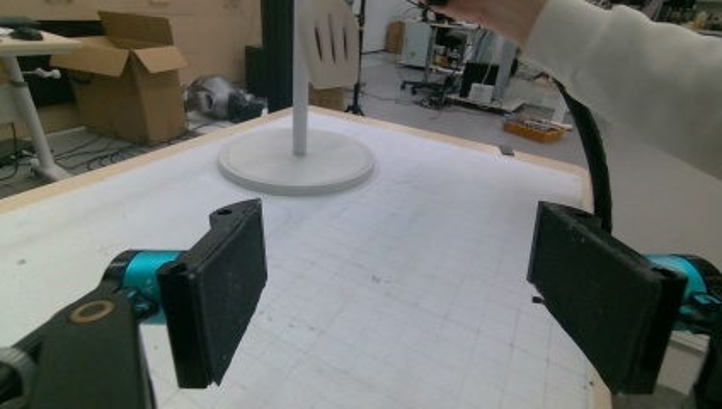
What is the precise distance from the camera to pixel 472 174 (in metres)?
0.516

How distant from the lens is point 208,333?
0.069 metres

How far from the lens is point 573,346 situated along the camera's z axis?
10.26 inches

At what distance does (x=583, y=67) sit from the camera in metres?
0.364

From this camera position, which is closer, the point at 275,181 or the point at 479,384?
the point at 479,384

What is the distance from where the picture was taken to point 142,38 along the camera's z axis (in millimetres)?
2140

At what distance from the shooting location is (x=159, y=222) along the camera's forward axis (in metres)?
0.356

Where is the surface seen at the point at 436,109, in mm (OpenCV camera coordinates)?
(713, -892, 3489)

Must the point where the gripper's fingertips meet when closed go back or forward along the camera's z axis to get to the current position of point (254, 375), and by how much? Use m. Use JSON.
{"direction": "forward", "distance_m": 0.109}

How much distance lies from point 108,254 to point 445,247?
0.975 feet

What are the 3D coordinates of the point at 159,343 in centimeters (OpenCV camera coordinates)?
(-13.0, 9.0, 23.7)

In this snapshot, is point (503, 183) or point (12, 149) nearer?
point (503, 183)

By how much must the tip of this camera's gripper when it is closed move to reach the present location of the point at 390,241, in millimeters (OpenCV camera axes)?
(19, 28, 245)

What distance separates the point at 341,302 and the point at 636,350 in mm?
232

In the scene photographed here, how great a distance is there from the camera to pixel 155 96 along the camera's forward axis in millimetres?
2070

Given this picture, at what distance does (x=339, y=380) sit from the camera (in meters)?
0.224

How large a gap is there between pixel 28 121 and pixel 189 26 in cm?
160.5

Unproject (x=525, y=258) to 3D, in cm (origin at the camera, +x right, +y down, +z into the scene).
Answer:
(15.7, 5.1, 35.2)

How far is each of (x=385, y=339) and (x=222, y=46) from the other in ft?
11.183

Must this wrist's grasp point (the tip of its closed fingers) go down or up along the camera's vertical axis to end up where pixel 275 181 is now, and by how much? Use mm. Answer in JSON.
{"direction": "up", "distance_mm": 34}

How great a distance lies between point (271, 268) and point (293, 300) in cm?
4.3

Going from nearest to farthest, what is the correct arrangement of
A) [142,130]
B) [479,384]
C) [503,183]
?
1. [479,384]
2. [503,183]
3. [142,130]

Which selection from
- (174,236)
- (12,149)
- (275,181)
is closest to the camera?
(174,236)

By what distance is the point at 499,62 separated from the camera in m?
3.527

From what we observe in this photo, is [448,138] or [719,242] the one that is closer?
[448,138]

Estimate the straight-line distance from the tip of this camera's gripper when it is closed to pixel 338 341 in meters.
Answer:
0.162

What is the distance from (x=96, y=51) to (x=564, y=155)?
9.849 feet
